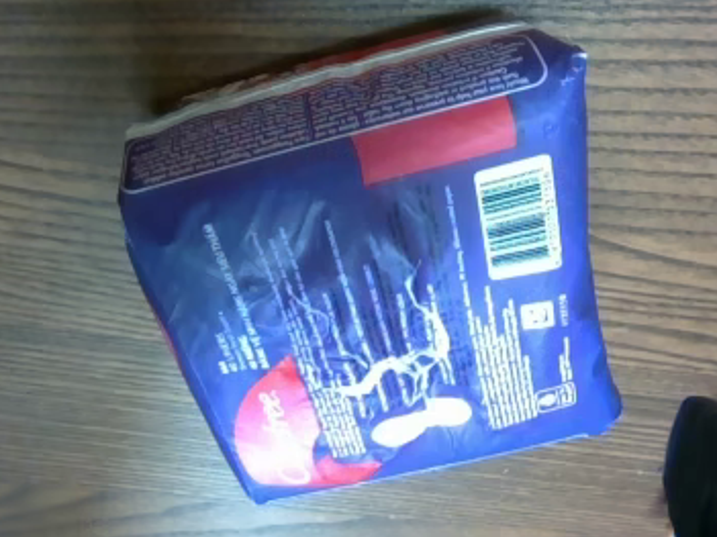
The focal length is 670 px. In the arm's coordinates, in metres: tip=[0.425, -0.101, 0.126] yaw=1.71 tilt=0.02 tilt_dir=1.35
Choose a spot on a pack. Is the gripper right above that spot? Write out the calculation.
Pack: pixel (352, 197)
Spot straight below the gripper: (296, 202)
Error right in the image ~ 0.013 m
Error up in the image ~ 0.001 m
Image right, in the arm's axes = (cos(yaw), sin(yaw)) = (cos(1.71), sin(1.71)) = (-0.139, 0.990)
Image up, in the arm's axes = (-sin(yaw), cos(yaw)) = (-0.990, -0.139)
Move = error right * image right + error up * image up = 0.013 * (-0.139, 0.990) + 0.001 * (-0.990, -0.139) = (-0.003, 0.013) m
New position = tip + move = (0.425, -0.101) + (-0.003, 0.013) = (0.422, -0.088) m
Distance to move = sqrt((-0.003)**2 + 0.013**2) = 0.013 m
Lined up (within 0.02 m)? 0.013 < 0.02, so yes
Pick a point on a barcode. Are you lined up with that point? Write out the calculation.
Barcode: pixel (515, 186)
Spot straight below the gripper: (296, 202)
Error right in the image ~ 0.053 m
Error up in the image ~ 0.004 m
Image right, in the arm's axes = (cos(yaw), sin(yaw)) = (cos(1.71), sin(1.71)) = (-0.139, 0.990)
Image up, in the arm's axes = (-sin(yaw), cos(yaw)) = (-0.990, -0.139)
Move = error right * image right + error up * image up = 0.053 * (-0.139, 0.990) + 0.004 * (-0.990, -0.139) = (-0.011, 0.052) m
New position = tip + move = (0.425, -0.101) + (-0.011, 0.052) = (0.414, -0.049) m
Distance to move = sqrt((-0.011)**2 + 0.052**2) = 0.053 m
Lined up (within 0.02 m)? 0.053 >= 0.02, so no
